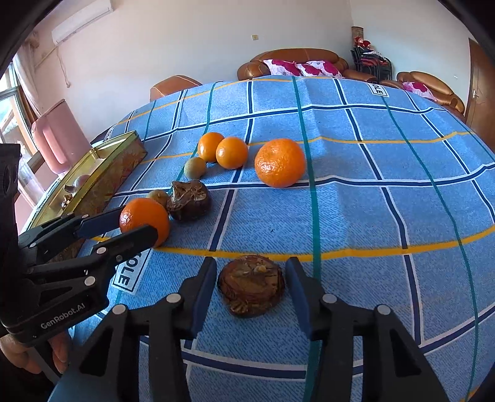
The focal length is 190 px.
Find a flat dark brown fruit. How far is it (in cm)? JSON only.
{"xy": [251, 285], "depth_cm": 10.0}
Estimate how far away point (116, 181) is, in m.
0.245
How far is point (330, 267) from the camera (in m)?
0.118
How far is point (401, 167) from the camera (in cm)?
16.4
